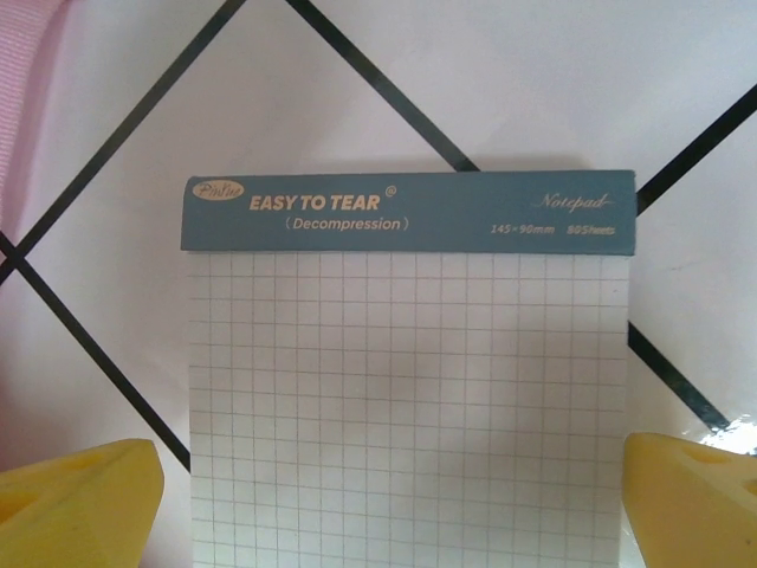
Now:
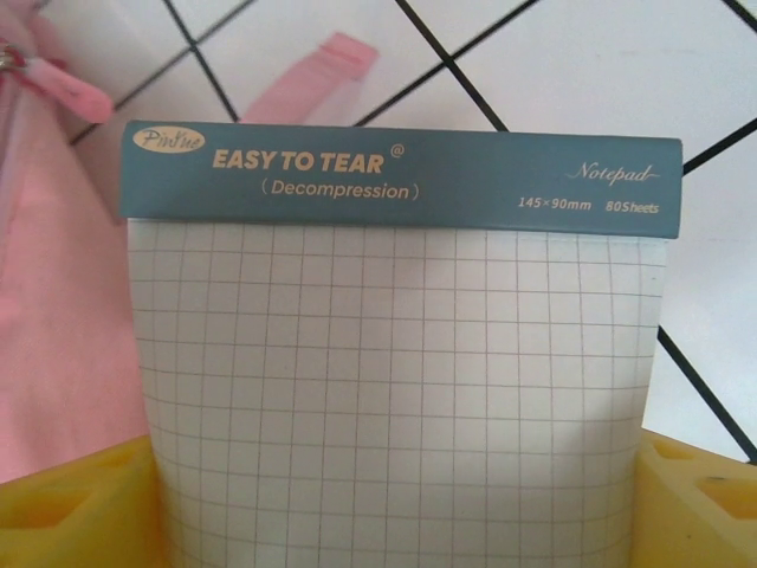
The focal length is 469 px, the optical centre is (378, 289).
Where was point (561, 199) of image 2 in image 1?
moved
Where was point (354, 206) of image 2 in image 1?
moved
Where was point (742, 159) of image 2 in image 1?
out of view
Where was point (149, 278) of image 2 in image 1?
moved
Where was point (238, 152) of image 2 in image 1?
moved
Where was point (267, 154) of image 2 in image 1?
moved
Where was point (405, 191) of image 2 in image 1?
moved
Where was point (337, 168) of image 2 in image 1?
moved
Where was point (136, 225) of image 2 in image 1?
moved
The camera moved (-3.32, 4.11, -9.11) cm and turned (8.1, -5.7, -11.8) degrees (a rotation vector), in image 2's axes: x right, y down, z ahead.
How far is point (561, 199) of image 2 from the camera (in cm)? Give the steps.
In image 1: it moved, so can't triangulate
Depth ≈ 7.1 cm
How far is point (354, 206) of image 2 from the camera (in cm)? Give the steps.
In image 1: it moved, so can't triangulate
Depth ≈ 7.2 cm
